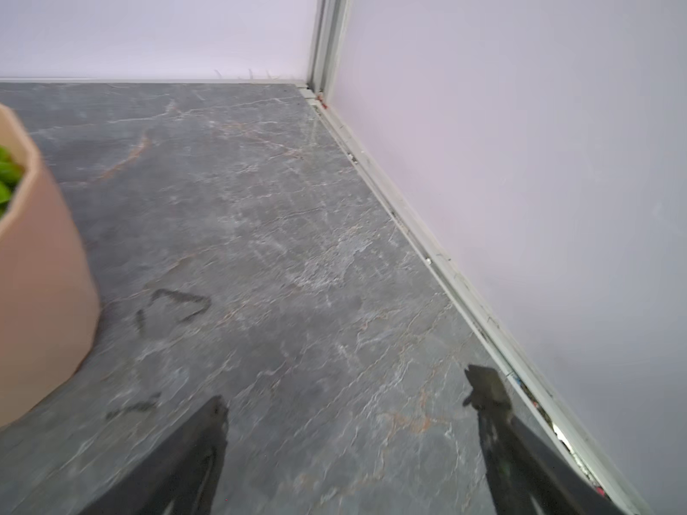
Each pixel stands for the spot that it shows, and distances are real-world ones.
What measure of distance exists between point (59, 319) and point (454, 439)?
0.258m

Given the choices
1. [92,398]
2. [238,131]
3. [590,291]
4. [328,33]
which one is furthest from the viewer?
[328,33]

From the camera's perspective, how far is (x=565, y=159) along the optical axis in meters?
0.229

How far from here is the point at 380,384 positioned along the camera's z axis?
23.1 cm

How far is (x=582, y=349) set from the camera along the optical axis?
24.5 centimetres

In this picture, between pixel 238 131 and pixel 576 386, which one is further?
pixel 238 131

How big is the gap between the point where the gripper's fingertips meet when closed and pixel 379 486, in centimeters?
13.8

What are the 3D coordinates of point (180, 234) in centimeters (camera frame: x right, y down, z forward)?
(-14.1, -2.0, 25.6)

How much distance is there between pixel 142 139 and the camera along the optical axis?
0.304 meters

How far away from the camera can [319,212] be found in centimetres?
31.3

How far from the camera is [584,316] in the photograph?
0.786ft

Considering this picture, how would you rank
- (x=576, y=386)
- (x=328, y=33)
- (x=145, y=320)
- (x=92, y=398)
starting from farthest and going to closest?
1. (x=328, y=33)
2. (x=576, y=386)
3. (x=145, y=320)
4. (x=92, y=398)

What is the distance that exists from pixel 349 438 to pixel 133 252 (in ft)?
0.700

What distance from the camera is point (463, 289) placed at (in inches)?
11.98

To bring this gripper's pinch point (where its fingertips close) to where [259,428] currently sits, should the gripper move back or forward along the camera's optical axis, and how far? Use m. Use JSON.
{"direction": "forward", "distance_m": 0.099}

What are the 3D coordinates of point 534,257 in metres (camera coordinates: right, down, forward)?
(0.179, 0.000, 0.264)

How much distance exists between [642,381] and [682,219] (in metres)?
0.118

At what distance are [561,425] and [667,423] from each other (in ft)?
0.225

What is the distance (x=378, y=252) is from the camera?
0.991ft

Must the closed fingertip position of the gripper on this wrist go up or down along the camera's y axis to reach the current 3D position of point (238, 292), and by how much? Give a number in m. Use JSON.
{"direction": "up", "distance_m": 0.021}

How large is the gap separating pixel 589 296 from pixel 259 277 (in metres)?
0.277

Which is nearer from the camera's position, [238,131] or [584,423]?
[584,423]

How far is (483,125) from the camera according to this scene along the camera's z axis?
0.906 ft

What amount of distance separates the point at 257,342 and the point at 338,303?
0.074m

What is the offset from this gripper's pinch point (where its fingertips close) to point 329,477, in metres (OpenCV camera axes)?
(-0.010, 0.085, 0.094)

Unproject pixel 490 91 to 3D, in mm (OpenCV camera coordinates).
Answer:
(139, -147, 264)

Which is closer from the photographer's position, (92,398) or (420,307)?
(92,398)
